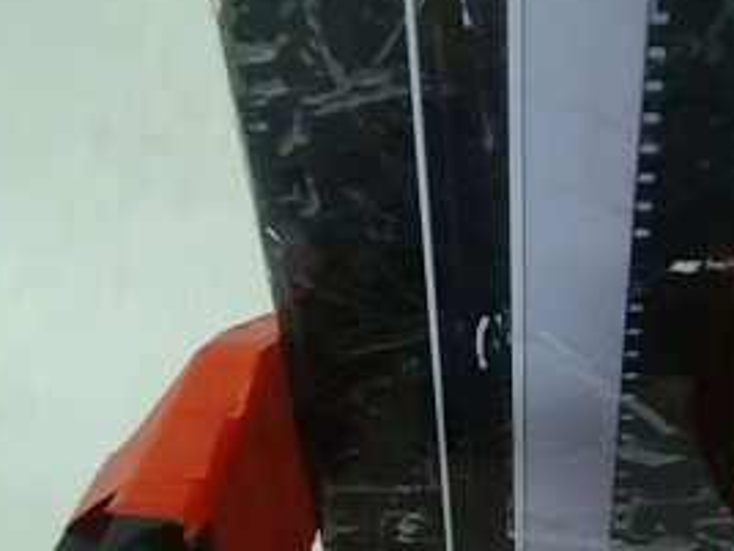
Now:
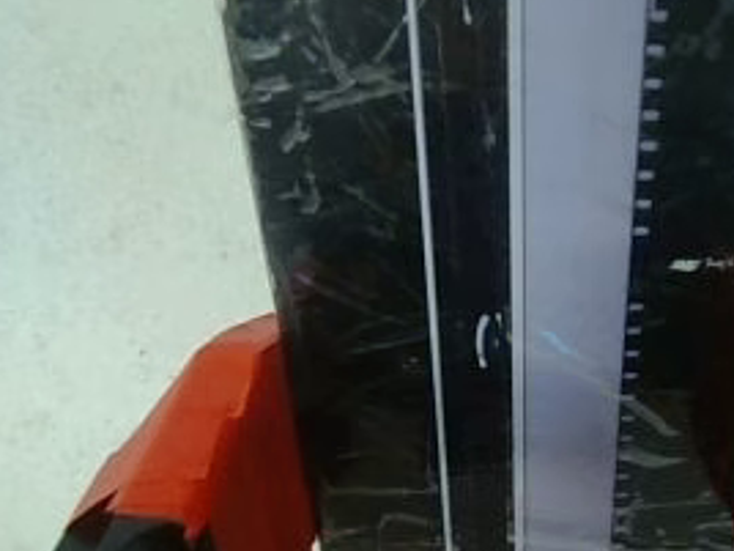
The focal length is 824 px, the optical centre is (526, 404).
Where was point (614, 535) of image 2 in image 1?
moved
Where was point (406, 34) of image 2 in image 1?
moved
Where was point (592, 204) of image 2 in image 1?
moved
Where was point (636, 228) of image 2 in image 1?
moved
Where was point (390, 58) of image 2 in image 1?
moved
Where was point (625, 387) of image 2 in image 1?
moved
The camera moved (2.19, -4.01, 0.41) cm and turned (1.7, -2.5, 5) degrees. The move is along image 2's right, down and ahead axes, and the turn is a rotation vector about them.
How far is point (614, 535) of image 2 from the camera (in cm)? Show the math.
In image 1: it moved, so can't triangulate
Estimated depth ≈ 11.3 cm
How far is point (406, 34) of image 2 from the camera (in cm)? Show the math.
In image 1: it moved, so can't triangulate
Estimated depth ≈ 8.3 cm
